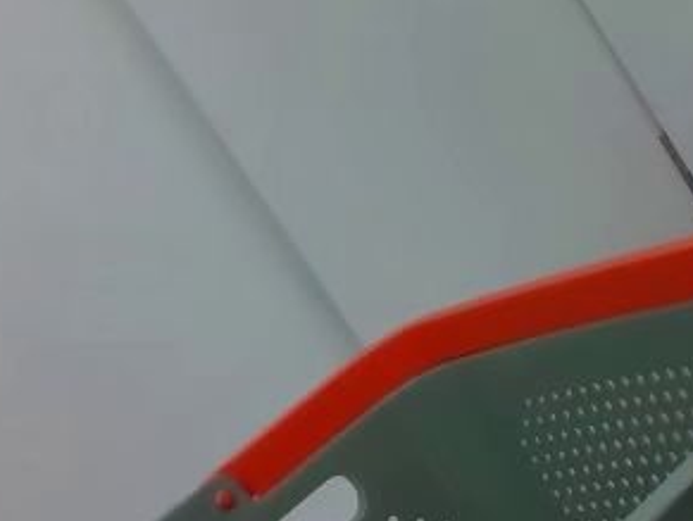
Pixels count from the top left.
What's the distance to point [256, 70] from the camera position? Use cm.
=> 83.7 centimetres
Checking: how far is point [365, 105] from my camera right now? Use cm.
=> 77.5 centimetres
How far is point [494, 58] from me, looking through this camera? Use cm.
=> 66.5 centimetres
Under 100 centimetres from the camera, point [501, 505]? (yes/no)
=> yes
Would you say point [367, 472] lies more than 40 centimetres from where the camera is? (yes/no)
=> yes
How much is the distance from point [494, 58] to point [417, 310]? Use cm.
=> 24.1 centimetres
